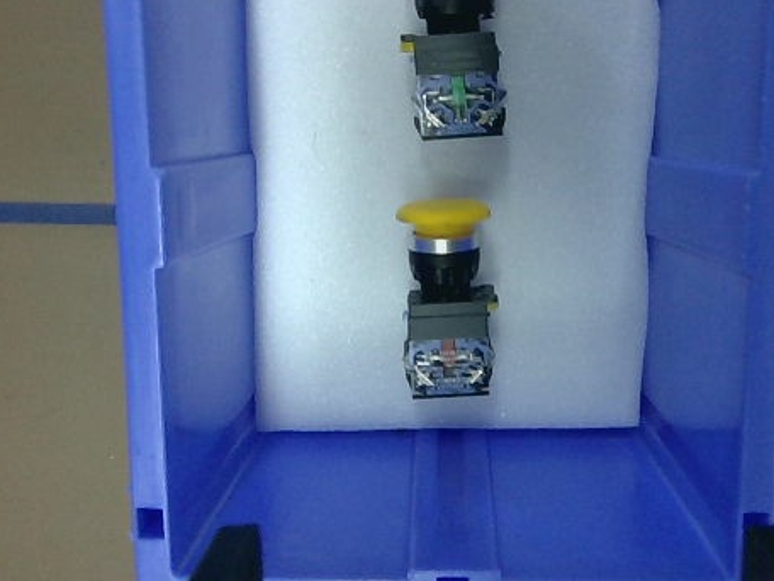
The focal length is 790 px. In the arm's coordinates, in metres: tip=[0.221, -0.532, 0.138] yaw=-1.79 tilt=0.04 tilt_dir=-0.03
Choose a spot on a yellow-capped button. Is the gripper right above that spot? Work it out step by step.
Yellow-capped button: pixel (437, 216)
Going straight down, the gripper lands at: (486, 385)
Offset right in the picture ≈ -0.017 m
Offset up in the picture ≈ 0.064 m
Picture right, in the arm's axes = (cos(yaw), sin(yaw)) = (cos(-1.79), sin(-1.79)) = (-0.217, -0.976)
Picture up, in the arm's axes = (-sin(yaw), cos(yaw)) = (0.976, -0.217)
Move = offset right × picture right + offset up × picture up = -0.017 × (-0.217, -0.976) + 0.064 × (0.976, -0.217) = (0.066, 0.003) m
Target = tip + move = (0.221, -0.532) + (0.066, 0.003) = (0.287, -0.529) m
Length of the move = √(0.066² + 0.003²) = 0.066 m
Lined up (within 0.02 m)? 0.066 ≥ 0.02, so no
